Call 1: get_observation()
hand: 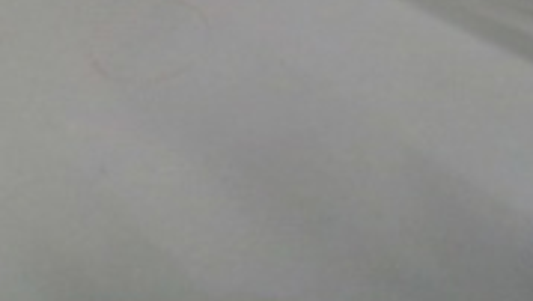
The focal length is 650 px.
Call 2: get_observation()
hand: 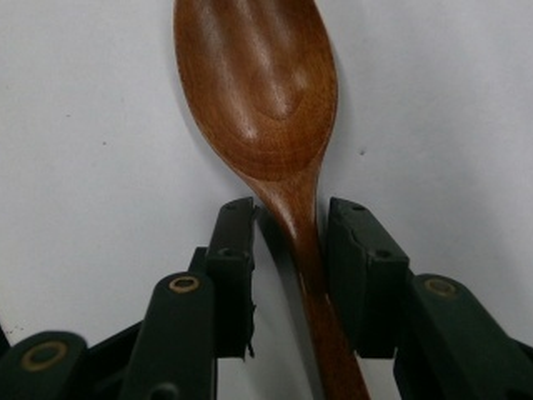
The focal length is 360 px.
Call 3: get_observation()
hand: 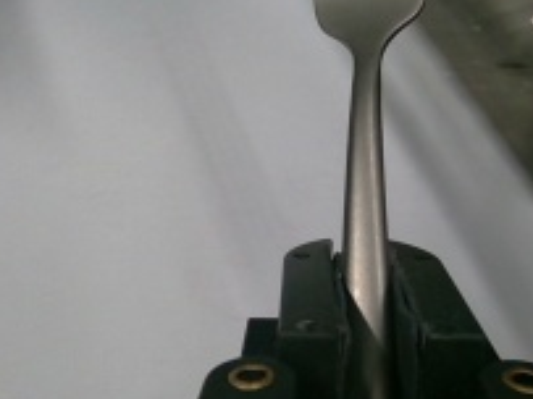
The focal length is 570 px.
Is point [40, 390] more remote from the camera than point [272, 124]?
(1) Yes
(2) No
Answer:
(2) No
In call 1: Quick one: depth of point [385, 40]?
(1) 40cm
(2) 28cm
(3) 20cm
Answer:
(3) 20cm
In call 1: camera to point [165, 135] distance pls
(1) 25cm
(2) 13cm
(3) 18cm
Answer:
(3) 18cm
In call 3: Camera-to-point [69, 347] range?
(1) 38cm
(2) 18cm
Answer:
(2) 18cm
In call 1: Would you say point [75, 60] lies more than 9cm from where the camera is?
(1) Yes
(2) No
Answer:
(1) Yes
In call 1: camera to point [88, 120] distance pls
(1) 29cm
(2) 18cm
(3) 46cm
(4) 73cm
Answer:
(2) 18cm
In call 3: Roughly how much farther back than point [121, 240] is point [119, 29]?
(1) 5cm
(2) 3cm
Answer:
(1) 5cm
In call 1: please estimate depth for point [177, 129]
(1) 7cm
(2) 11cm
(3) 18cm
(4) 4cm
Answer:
(3) 18cm
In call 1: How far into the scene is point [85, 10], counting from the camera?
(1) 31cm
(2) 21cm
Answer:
(2) 21cm
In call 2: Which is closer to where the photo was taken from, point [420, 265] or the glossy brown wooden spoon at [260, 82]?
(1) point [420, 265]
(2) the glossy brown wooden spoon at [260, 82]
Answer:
(2) the glossy brown wooden spoon at [260, 82]
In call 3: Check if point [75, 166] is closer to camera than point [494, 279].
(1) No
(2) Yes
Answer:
(1) No
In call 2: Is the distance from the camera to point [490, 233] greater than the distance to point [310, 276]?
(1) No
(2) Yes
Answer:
(2) Yes
